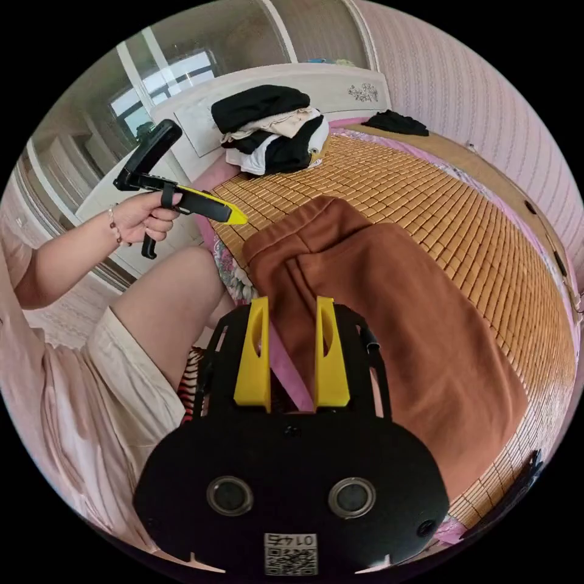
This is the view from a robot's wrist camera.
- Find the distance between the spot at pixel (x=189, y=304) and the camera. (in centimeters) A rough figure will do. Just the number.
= 32
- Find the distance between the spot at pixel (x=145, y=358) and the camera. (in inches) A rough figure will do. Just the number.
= 8
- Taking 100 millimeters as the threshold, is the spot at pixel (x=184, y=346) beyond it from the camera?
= Yes.
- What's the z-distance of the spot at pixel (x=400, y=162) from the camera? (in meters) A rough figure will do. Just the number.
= 0.45
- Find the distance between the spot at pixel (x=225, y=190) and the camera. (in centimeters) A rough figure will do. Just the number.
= 55
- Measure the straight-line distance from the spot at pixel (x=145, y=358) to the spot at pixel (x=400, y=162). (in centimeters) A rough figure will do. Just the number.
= 92
